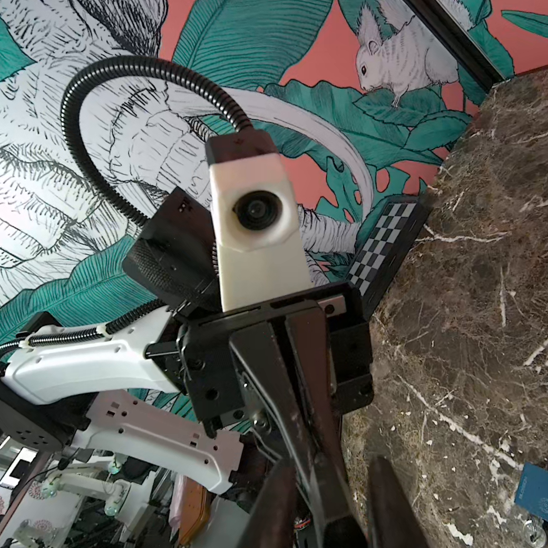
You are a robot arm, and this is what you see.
If I wanted my jaws lined up with the blue padlock located at <542, 492>, how far would I slide sideways? (in centimetres)
Answer:
Right 18.0 cm
Given the gripper's current pointing direction, how far ahead of the fingertips is the blue padlock located at <542, 492>? (in centimetres)
Answer:
12.1 cm
